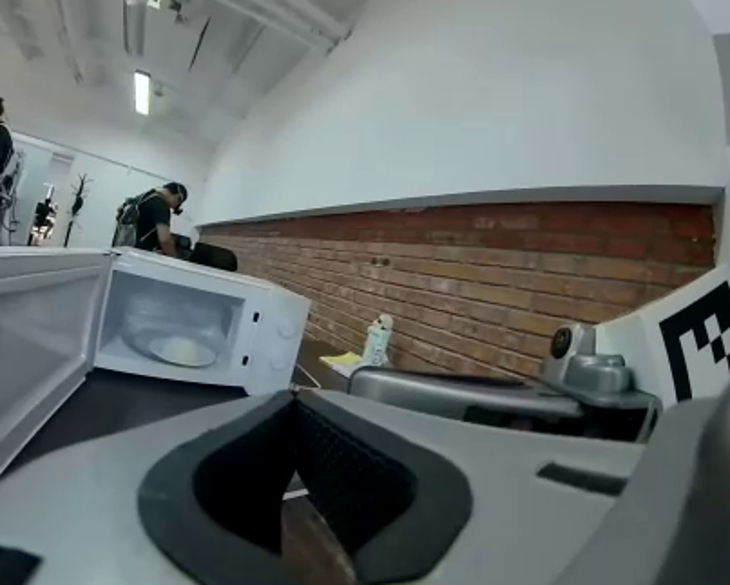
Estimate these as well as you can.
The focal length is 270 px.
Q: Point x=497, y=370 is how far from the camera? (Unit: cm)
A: 81.8 cm
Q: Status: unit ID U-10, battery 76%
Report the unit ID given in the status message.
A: U-10
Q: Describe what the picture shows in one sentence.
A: A wide-angle view past a grey gripper shows a white microwave with its door open on a dark surface, with a brick and white wall behind it and a person in dark clothes wearing a backpack in the background.
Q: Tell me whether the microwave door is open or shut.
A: Open
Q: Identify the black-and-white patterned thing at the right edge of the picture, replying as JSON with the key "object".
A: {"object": "fiducial marker"}
